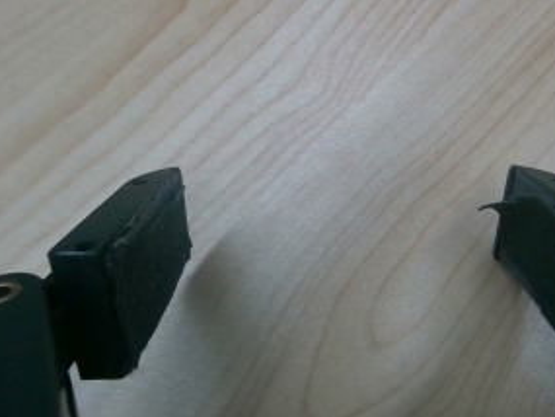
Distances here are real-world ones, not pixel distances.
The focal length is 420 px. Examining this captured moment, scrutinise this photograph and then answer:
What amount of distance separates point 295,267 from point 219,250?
0.021 m

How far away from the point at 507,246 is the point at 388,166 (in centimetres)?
3.9

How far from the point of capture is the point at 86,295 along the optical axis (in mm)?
70

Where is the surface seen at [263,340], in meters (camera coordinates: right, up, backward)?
(-0.003, -0.033, -0.107)

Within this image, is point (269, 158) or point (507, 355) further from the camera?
point (269, 158)

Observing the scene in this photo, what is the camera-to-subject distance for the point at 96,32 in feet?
0.487

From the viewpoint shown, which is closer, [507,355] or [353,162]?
[507,355]

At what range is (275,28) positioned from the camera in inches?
5.68

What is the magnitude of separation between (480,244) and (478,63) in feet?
0.200

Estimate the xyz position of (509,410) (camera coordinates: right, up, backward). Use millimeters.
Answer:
(54, -47, -95)

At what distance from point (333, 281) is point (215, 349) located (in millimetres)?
35

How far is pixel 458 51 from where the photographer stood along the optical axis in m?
0.133

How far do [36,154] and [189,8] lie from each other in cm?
7.1

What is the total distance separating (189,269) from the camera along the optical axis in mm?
116

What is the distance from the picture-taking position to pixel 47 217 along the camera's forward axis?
0.409 feet

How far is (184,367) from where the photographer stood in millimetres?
107

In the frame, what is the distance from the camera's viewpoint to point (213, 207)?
12.1 cm

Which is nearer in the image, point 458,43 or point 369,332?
point 369,332

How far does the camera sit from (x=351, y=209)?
0.117 m

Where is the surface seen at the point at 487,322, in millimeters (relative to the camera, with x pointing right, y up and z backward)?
(53, -29, -102)
